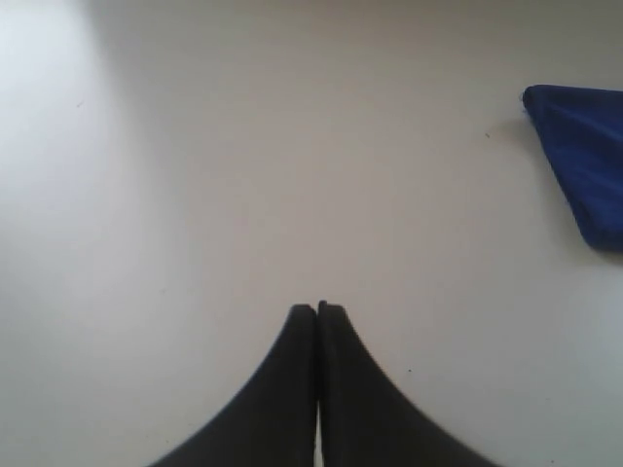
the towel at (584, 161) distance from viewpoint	350 mm
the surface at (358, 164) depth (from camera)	366 mm
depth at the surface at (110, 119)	423 mm
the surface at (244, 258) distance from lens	298 mm
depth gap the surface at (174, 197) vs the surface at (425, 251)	45 mm
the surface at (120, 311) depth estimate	270 mm
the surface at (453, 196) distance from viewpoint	337 mm
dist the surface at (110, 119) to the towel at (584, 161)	383 mm
